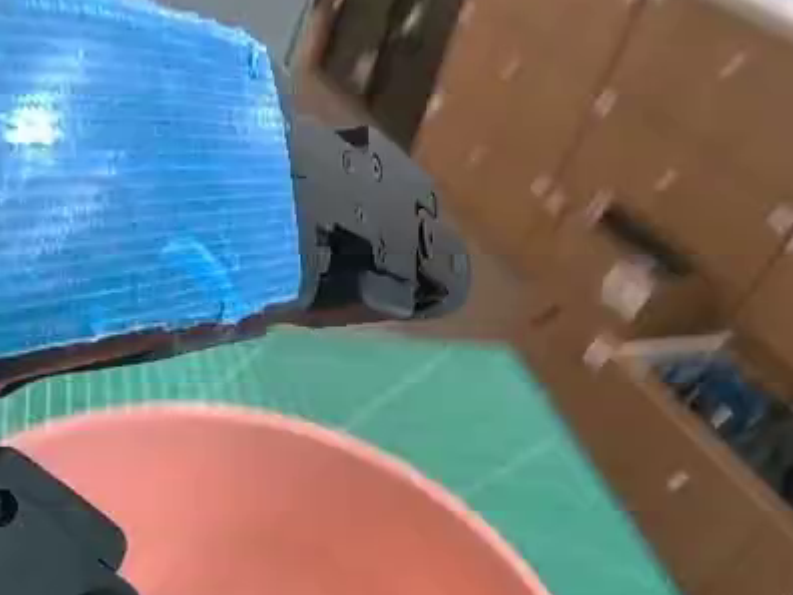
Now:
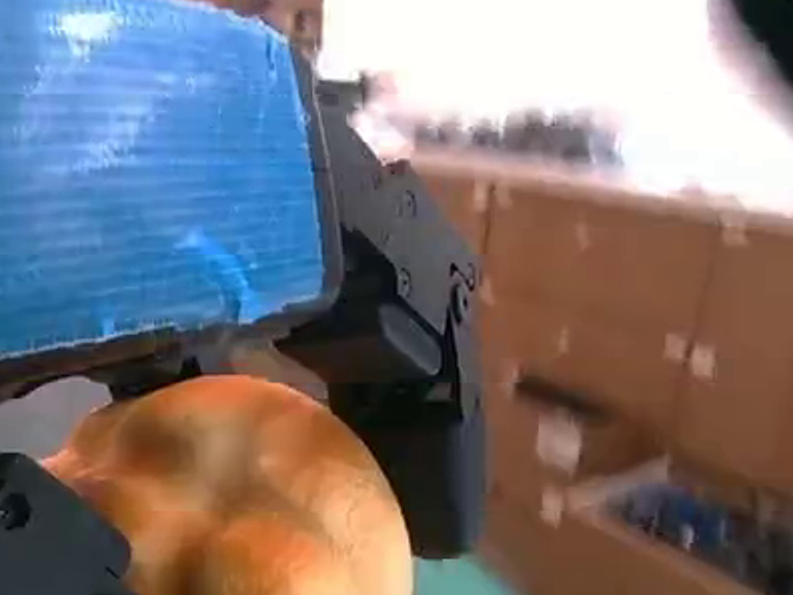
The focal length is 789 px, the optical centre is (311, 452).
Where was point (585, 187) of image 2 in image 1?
[754, 3]
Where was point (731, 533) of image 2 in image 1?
[762, 423]
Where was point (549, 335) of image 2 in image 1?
[655, 170]
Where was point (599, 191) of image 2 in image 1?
[768, 12]
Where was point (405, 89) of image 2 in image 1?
out of view
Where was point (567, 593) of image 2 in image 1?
[584, 438]
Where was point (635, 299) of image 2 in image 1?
[761, 155]
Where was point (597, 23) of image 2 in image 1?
out of view
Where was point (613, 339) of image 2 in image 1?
[720, 193]
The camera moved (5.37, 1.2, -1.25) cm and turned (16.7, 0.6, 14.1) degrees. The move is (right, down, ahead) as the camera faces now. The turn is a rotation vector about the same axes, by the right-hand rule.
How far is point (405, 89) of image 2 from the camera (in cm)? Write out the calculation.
Same point in image 1: out of view, so can't triangulate
Depth by eye: about 234.8 cm
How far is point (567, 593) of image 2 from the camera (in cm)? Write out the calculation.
Same point in image 1: (584, 438)
Lens distortion: small
With the camera's turn undone = (584, 438) rotated by (-16.7, -0.6, -14.1) degrees = (598, 602)
Parallax in x = 598 - 567 = 31 px
Pixels from centre = 598 - 311 = 287 px
Depth = (focal length * move right - pixels from centre * move ahead) / parallax = (789 * 5.37 - 287 * (-1.25)) / 31 = (4236.93 - (-358.75)) / 31 = 4595.68 / 31 = 148.2 cm
